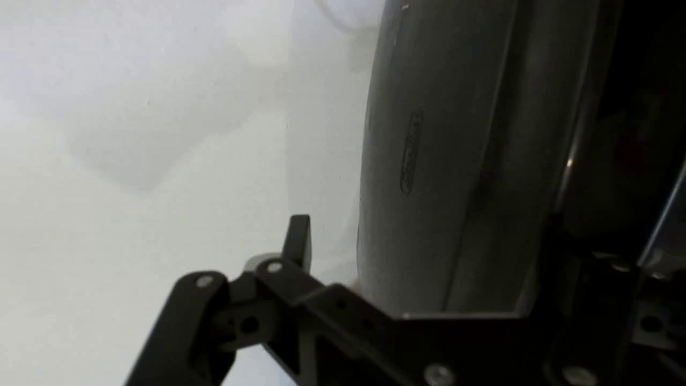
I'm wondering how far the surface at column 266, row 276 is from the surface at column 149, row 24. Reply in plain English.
About 27.8cm.

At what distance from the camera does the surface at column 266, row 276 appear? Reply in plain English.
Close to 11.1cm.

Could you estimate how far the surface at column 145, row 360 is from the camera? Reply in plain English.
That's 8.0cm.

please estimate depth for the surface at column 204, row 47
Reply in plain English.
The surface at column 204, row 47 sits about 33.0cm away.

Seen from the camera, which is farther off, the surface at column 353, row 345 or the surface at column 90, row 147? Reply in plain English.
The surface at column 90, row 147 is further away.

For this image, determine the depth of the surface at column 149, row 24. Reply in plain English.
Close to 30.3cm.

